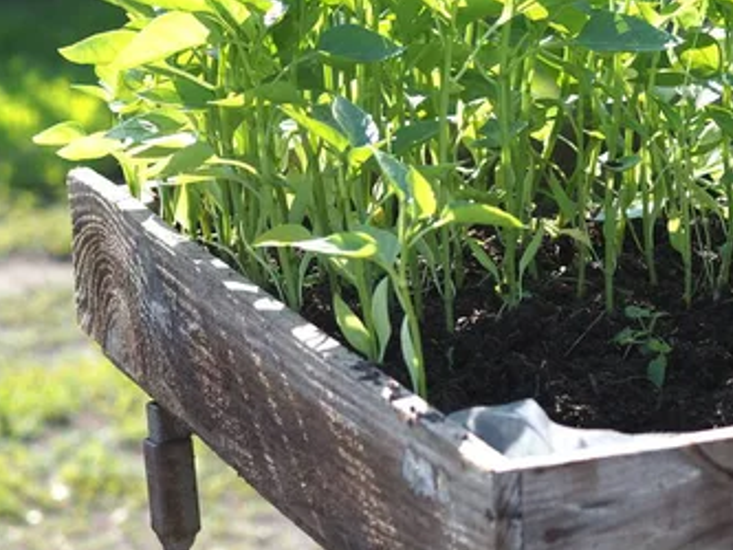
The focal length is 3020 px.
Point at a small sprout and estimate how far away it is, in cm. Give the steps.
Position in the image: (646, 342)
Endpoints: (632, 306), (663, 383)
Apparent size = √((663 - 632)² + (383 - 306)²) = 83 px
Real size ≈ 4.7 cm
Depth = focal length · real size / apparent size = 3020 · 4.7 / 83 = 171.0 cm
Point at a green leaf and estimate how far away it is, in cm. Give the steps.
Position in the image: (346, 245)
Endpoints: (256, 240), (397, 247)
Apparent size = √((397 - 256)² + (247 - 240)²) = 141 px
Real size ≈ 7.1 cm
Depth = focal length · real size / apparent size = 3020 · 7.1 / 141 = 152.1 cm
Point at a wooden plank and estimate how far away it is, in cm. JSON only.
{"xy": [304, 423], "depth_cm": 159.4}
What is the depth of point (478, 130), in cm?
177.5
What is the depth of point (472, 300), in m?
1.791
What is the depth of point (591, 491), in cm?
140.7
